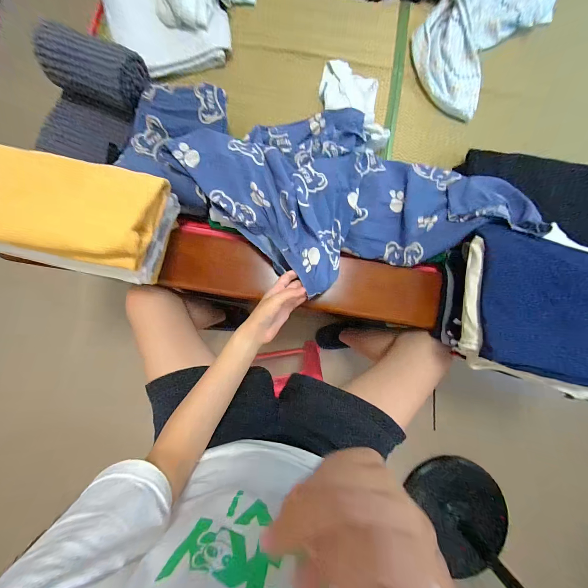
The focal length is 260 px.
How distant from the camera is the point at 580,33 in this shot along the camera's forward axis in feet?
2.176

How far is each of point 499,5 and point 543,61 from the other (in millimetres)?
267

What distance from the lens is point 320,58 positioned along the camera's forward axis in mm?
690

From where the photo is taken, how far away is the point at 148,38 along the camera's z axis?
2.008 ft

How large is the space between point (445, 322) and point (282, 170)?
436mm

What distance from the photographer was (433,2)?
63.2 centimetres

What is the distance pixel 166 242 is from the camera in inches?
20.04

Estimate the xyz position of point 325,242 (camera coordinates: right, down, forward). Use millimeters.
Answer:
(59, -98, 487)

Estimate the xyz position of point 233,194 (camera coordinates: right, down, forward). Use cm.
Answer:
(-11.5, -18.8, 48.4)

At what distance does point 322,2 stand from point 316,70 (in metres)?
0.170

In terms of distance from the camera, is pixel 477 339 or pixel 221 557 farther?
pixel 477 339

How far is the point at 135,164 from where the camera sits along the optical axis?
1.683ft

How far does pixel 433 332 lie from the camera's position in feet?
1.752

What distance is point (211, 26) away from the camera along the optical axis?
592mm

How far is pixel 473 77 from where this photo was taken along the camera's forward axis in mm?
615

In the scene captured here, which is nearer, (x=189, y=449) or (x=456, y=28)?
(x=189, y=449)

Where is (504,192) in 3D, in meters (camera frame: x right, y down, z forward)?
(0.402, -0.194, 0.489)

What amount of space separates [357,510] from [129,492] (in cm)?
25.6

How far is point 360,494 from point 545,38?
47.88 inches

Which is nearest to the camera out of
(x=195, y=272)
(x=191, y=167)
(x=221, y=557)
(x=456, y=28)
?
(x=221, y=557)

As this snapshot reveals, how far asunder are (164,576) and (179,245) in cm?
48.6

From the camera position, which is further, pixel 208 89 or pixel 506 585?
pixel 506 585

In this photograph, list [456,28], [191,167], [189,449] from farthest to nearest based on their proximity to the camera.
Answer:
1. [456,28]
2. [191,167]
3. [189,449]
